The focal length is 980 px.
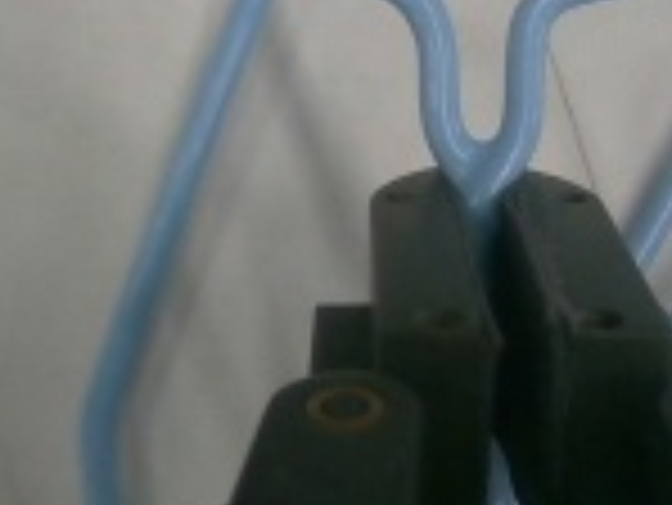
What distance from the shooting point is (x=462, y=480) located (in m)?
0.074

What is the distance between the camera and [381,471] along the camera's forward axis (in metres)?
0.062

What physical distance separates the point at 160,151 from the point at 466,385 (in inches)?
3.12

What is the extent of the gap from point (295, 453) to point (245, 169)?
81 millimetres

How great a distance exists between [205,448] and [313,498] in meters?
0.084

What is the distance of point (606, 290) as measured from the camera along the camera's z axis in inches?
3.03

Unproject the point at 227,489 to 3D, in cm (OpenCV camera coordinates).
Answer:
(-1.5, 3.4, 14.2)

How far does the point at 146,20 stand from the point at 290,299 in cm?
4.5

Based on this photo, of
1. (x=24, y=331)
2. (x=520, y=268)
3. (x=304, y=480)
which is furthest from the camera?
(x=24, y=331)

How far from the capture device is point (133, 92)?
0.140m

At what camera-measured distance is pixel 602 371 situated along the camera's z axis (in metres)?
0.071

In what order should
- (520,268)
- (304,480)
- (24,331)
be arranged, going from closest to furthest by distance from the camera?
(304,480), (520,268), (24,331)

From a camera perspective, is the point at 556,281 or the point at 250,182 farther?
the point at 250,182

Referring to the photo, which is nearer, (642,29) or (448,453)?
(448,453)

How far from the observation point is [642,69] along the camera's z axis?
0.144 m

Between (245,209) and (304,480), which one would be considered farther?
(245,209)

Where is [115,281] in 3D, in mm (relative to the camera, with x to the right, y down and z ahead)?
(-31, 4, 140)

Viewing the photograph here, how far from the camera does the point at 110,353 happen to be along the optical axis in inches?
5.50

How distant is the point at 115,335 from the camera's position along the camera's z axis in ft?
0.458

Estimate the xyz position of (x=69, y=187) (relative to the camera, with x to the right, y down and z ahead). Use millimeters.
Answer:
(-37, -9, 139)

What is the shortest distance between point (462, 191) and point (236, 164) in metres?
0.054

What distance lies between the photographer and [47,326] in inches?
5.51
